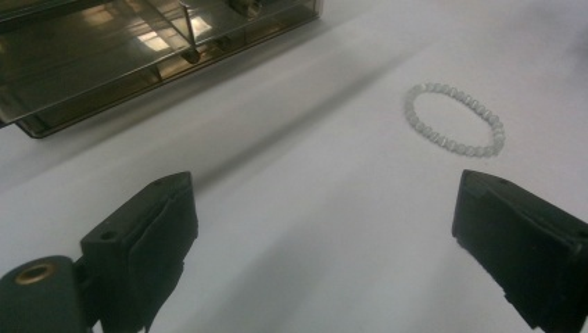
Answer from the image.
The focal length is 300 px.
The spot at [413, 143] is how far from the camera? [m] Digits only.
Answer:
0.193
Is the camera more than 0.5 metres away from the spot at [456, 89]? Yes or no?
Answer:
no
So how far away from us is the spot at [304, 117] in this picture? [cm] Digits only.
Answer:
20.2
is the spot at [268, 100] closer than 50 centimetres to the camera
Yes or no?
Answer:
yes
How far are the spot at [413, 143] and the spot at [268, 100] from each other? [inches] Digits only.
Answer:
4.0
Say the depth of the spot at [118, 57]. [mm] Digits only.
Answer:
179
